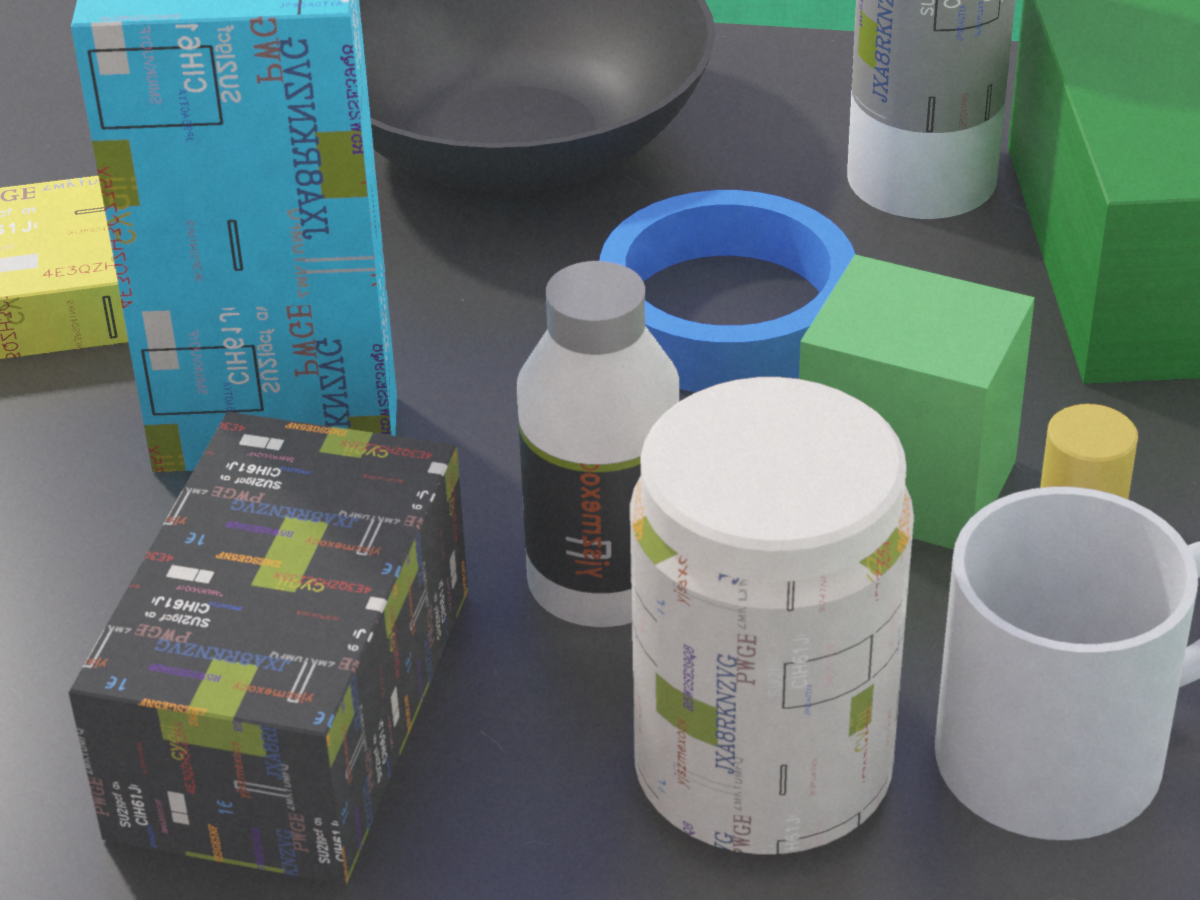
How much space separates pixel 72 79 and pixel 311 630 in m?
0.436

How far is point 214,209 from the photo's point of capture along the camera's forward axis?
79.4 centimetres

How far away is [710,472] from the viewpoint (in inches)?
26.30

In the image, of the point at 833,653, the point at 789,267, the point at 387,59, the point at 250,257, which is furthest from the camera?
the point at 387,59

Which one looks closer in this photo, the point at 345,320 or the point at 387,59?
the point at 345,320

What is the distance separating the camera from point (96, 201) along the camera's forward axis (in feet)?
3.097

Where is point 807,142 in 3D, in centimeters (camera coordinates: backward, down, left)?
(-101.5, -12.6, -8.5)

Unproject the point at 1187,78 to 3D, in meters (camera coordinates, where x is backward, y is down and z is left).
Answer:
(-0.899, -0.135, -0.214)

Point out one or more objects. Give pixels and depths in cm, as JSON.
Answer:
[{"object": "block", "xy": [929, 379], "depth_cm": 78.6}]

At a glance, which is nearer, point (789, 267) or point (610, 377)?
point (610, 377)

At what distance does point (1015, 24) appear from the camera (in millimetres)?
2325

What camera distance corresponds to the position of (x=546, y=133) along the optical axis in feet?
3.337

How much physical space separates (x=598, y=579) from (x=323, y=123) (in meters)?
0.168

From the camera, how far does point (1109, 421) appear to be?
761 mm

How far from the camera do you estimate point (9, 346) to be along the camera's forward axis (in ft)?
2.993

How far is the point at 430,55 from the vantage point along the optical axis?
1.046 m

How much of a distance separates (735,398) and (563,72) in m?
0.390

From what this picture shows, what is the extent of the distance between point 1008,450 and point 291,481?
0.248 metres
